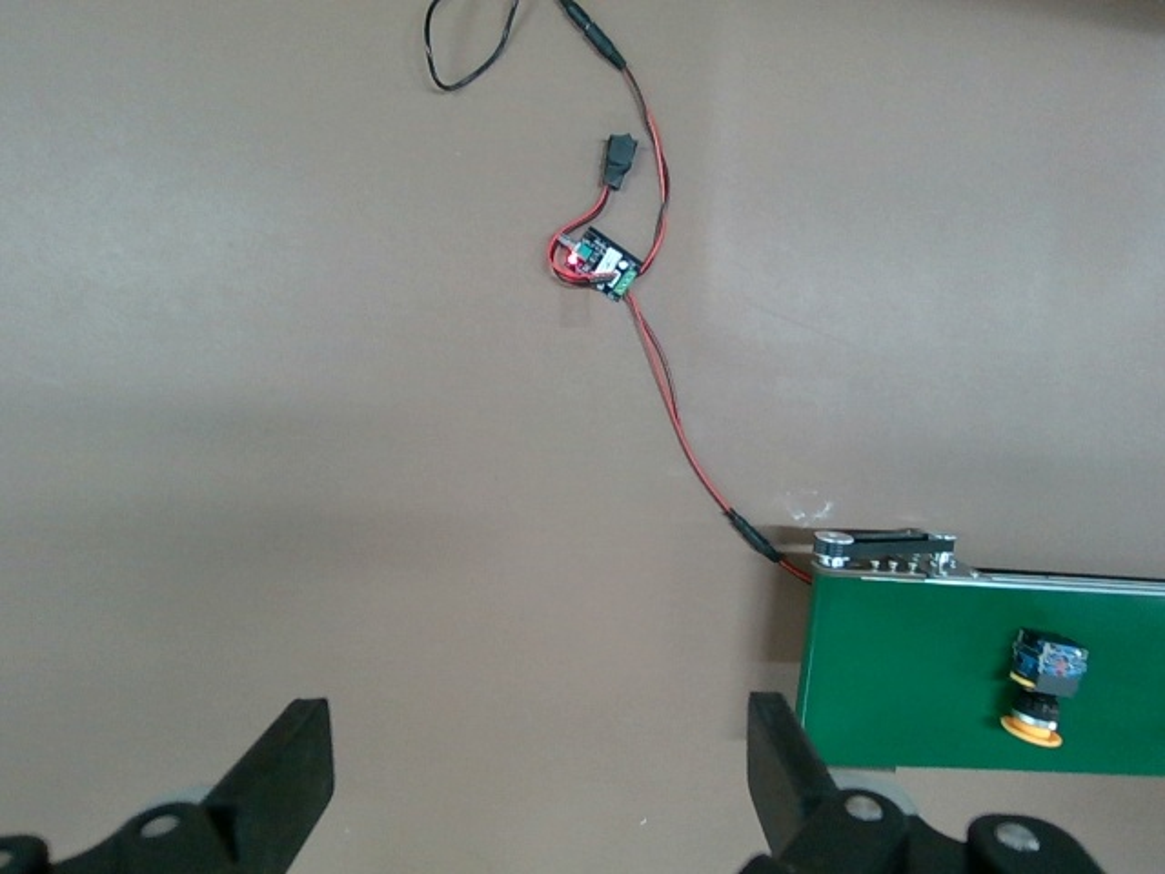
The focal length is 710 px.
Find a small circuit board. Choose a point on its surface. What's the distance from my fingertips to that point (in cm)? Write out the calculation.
Where the fingertips would meet: pixel (543, 711), depth ≈ 16.4 cm
Small circuit board: pixel (596, 255), depth ≈ 52.5 cm
Forward = object depth - fingertip depth = 52.5 - 16.4 = 36.1 cm
Right of the fingertips ≈ 1.6 cm
Down from the fingertips ≈ -20.3 cm
Distance = √(forward² + right² + down²) = √(36.1² + 1.6² + (-20.3)²) = 41.4 cm
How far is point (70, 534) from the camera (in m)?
0.537
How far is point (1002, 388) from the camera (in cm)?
57.1
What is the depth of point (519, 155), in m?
0.520
